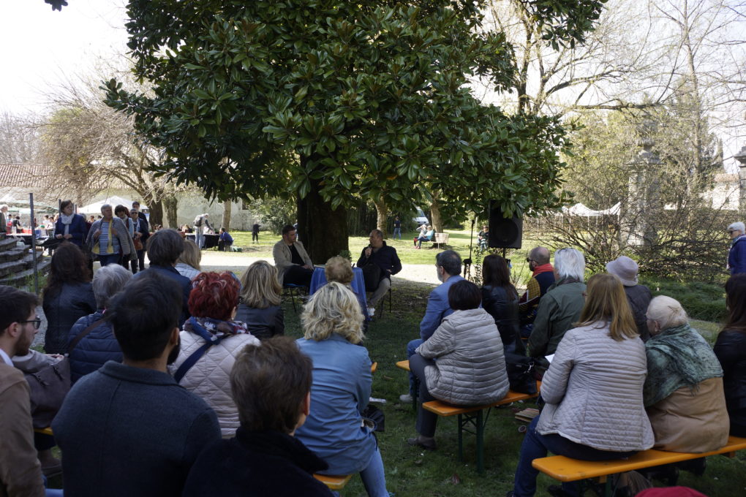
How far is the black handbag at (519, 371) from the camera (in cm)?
465.6
